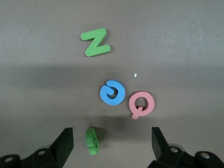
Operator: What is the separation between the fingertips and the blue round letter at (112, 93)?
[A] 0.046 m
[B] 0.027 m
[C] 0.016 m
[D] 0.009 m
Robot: A
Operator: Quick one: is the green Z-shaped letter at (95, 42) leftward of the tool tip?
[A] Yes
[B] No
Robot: A
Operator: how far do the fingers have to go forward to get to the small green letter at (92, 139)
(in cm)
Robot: 1.2 cm
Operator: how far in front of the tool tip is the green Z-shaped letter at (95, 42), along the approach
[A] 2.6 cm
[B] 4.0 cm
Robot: A
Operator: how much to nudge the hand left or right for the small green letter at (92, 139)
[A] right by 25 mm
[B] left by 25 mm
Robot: B
